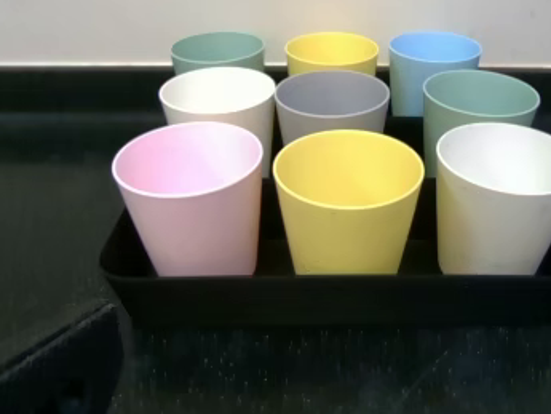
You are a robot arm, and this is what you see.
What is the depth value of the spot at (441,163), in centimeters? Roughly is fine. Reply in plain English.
25 cm from the camera.
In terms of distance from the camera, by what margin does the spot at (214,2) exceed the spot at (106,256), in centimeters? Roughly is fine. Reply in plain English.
16 cm farther.
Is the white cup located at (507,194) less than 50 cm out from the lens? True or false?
True
